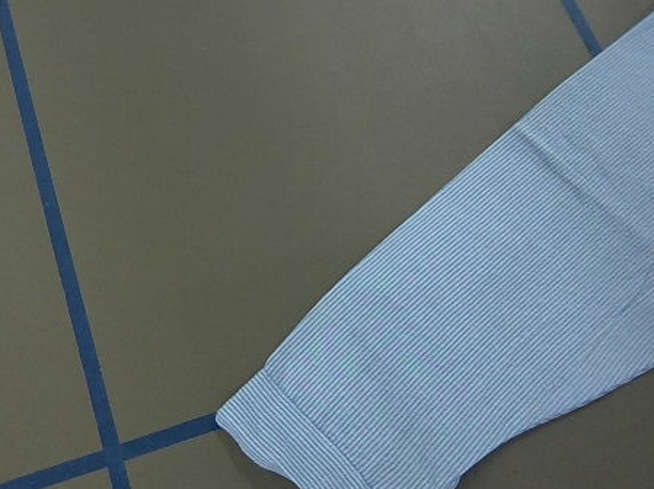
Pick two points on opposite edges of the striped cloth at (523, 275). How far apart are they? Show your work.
Real span ≈ 15.9 cm
Edges: (445, 186), (619, 384)
Apparent span = √((619 − 445)² + (384 − 186)²) = 264 px
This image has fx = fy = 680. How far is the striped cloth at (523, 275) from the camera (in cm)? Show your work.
Distance from the camera = focal length × real span / apparent span = 680 × 15.9 / 264 = 41.0 cm
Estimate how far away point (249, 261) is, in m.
0.43
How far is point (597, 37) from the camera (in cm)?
49.0
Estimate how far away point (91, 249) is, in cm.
43.4
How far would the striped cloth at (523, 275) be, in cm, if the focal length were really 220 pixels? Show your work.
Distance from the camera = focal length × real span / apparent span = 220 × 15.9 / 264 = 13.2 cm
